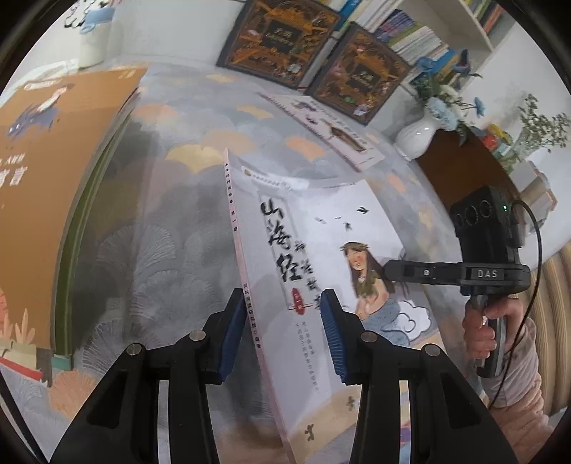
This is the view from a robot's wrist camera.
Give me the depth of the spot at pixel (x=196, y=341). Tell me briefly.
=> 7.3 cm or so.
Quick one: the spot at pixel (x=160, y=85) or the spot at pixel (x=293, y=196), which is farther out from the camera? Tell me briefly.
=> The spot at pixel (x=160, y=85) is more distant.
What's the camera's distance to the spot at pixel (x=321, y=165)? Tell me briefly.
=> It's roughly 26.7 cm from the lens.
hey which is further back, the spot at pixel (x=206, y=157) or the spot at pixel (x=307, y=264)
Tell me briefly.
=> The spot at pixel (x=206, y=157) is more distant.
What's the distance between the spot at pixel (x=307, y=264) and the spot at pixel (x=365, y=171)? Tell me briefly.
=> Estimated: 23.6 cm.
